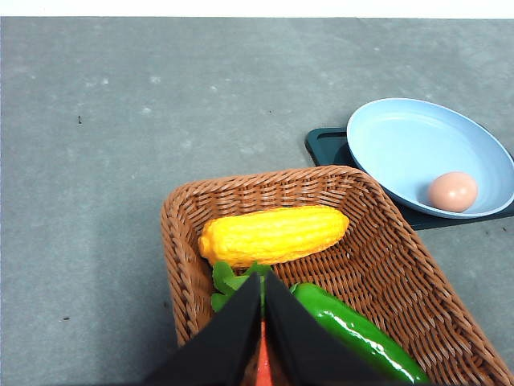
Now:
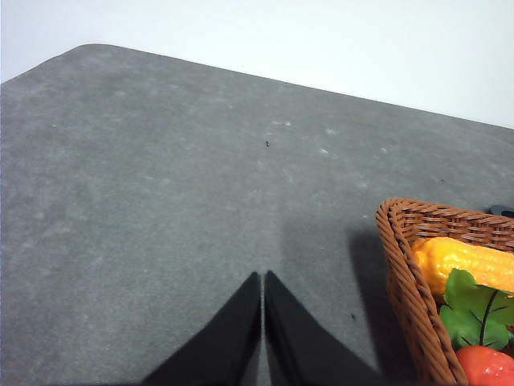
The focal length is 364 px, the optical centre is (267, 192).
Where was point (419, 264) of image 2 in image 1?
[204, 250]
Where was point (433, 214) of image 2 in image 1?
[222, 189]
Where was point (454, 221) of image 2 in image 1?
[243, 189]
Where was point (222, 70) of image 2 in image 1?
[20, 20]
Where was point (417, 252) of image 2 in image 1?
[202, 239]
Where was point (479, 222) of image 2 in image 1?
[265, 183]
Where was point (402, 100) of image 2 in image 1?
[239, 10]
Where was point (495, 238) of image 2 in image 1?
[284, 191]
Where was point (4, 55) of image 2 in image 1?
out of view
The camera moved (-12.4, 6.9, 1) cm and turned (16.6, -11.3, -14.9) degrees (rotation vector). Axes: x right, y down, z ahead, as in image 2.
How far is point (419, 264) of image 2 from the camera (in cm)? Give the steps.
In image 1: (204, 250)
Lens distortion: small
Corrected for the turn = (204, 250) rotated by (-16.6, 11.3, 14.9) degrees = (246, 353)
Disparity in x = 246 - 419 = -173 px
Pixels from centre = 246 - 267 = -21 px
Depth = (focal length * move right - pixels from centre * move ahead) / disparity = (364 * (-12.4) - (-21) * 1) / (-173) = (-4513.6 - (-21)) / (-173) = -4492.6 / (-173) = 26.0 cm
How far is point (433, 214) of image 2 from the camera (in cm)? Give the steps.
In image 1: (222, 189)
Lens distortion: small
Corrected for the turn = (222, 189) rotated by (-16.6, 11.3, 14.9) degrees = (282, 294)
Disparity in x = 282 - 433 = -151 px
Pixels from centre = 282 - 267 = 15 px
Depth = (focal length * move right - pixels from centre * move ahead) / disparity = (364 * (-12.4) - 15 * 1) / (-151) = (-4513.6 - 15) / (-151) = -4528.6 / (-151) = 30.0 cm
